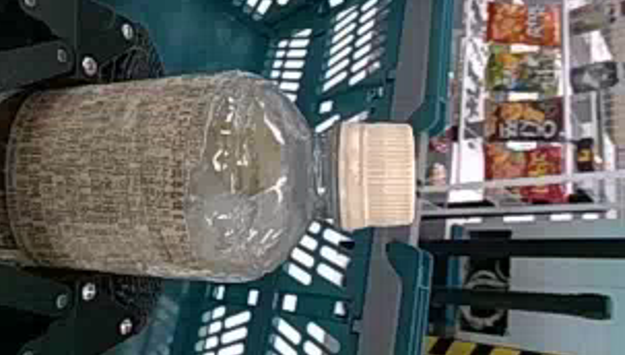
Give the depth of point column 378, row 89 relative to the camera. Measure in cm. I'd say 37.2 cm.
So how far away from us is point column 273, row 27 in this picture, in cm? About 51.4 cm from the camera.
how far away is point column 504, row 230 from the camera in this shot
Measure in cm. Estimated at 202.1 cm.
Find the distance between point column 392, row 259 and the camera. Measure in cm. About 29.4 cm from the camera.
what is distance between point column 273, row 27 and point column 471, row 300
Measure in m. approx 1.288 m
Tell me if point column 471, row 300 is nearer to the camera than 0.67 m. No
